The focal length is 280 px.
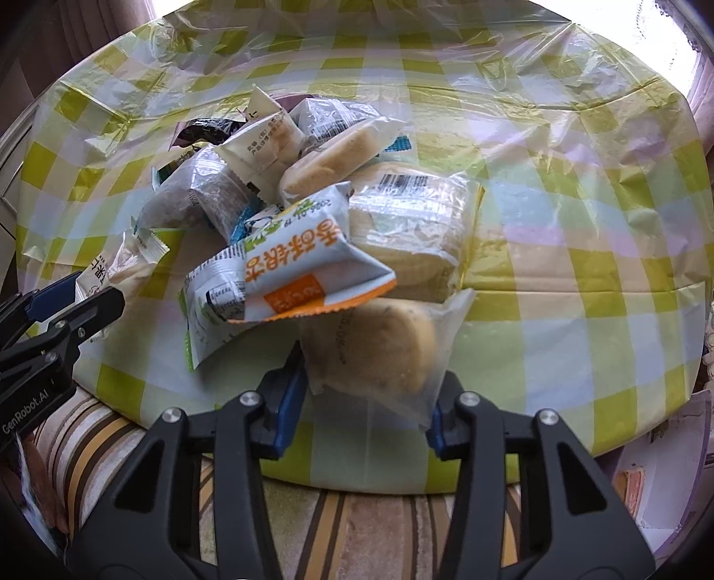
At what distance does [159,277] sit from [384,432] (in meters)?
0.174

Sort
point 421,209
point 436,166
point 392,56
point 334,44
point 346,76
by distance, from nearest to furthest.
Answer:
point 421,209
point 436,166
point 346,76
point 392,56
point 334,44

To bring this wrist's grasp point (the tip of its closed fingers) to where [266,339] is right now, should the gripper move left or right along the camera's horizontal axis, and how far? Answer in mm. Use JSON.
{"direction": "left", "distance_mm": 52}

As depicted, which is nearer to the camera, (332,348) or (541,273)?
(332,348)

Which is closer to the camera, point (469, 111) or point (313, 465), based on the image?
point (313, 465)

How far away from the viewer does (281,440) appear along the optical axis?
0.066 m

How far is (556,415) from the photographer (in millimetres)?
62

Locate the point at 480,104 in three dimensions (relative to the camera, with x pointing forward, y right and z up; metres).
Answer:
(0.244, 0.135, 0.197)

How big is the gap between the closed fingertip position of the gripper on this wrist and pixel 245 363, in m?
0.063

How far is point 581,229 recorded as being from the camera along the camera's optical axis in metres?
0.168

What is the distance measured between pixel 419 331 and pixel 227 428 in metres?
0.064

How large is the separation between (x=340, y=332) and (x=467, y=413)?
0.166 feet

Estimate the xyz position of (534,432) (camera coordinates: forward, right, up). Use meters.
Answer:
(0.060, 0.052, -0.046)

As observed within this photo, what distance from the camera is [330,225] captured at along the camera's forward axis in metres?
0.090

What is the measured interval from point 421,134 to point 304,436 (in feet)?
0.780

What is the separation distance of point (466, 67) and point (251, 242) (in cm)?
39.9

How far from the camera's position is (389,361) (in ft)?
0.279

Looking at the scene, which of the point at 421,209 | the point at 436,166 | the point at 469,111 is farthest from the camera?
the point at 469,111

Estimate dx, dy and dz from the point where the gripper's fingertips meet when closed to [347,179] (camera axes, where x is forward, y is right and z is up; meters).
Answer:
(0.010, -0.008, 0.089)

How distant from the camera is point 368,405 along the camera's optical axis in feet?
0.402

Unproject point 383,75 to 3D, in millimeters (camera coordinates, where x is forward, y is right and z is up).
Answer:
(275, 27, 255)

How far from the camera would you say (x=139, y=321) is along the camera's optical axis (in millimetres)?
141

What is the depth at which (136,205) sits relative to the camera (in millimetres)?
189

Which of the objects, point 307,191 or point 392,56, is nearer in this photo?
point 307,191

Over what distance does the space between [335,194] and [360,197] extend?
35mm

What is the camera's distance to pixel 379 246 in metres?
0.117

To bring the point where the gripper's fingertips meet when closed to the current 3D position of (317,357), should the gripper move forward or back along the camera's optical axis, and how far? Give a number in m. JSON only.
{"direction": "back", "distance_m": 0.030}
